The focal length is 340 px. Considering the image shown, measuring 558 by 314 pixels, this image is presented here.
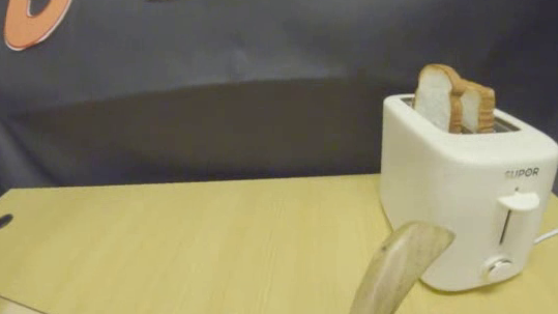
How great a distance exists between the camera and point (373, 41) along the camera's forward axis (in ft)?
1.330

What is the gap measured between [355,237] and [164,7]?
1.514 feet

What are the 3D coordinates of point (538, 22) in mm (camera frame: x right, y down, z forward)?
(326, -225, 324)

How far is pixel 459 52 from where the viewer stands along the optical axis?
382 mm

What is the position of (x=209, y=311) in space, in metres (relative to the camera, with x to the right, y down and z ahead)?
(-0.070, 0.159, 0.285)

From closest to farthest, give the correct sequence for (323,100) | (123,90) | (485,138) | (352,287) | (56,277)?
(485,138), (352,287), (56,277), (323,100), (123,90)

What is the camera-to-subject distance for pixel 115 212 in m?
0.496

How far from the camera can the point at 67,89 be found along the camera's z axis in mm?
547

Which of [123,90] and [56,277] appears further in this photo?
[123,90]

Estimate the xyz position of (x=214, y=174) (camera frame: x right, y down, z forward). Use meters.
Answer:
(-0.109, 0.030, 0.576)

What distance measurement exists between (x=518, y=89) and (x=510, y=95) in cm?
1.6

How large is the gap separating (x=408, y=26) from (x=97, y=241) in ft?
1.708

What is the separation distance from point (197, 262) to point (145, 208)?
0.612 feet

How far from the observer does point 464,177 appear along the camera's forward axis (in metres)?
0.224

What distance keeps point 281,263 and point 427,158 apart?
193 millimetres

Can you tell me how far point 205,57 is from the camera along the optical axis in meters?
0.471

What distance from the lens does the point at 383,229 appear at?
38.2cm

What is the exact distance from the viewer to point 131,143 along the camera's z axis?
57.3cm

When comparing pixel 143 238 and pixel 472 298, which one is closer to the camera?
pixel 472 298

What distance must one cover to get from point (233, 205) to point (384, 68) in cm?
29.5

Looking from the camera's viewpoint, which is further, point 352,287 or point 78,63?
point 78,63

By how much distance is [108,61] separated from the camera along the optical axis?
0.509 m

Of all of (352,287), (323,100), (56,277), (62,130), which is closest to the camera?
(352,287)
